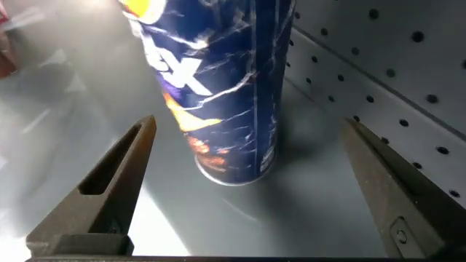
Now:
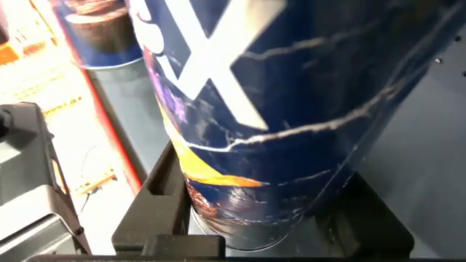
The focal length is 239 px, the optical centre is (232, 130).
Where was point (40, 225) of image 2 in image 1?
out of view
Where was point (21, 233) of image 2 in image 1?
out of view
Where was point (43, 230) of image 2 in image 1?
out of view
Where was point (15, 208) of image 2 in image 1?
out of view
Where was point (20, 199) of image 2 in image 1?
out of view
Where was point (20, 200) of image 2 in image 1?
out of view
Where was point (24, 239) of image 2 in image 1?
out of view
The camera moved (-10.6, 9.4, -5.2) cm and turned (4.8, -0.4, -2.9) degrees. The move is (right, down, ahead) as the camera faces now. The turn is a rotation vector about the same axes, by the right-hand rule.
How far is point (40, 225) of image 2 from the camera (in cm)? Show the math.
In image 1: out of view, so can't triangulate
Depth: about 31.0 cm
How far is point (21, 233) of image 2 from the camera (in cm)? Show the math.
In image 1: out of view, so can't triangulate
Depth: about 30.2 cm
